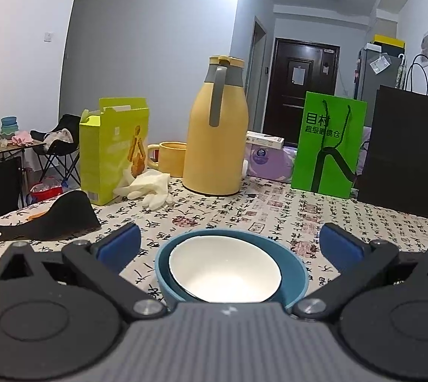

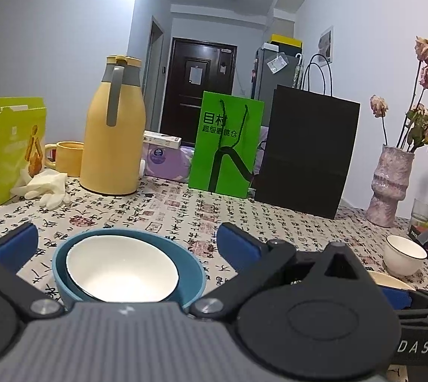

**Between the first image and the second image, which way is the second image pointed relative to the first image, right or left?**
Right.

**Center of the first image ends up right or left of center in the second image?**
Left.

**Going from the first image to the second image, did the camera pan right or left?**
Right.

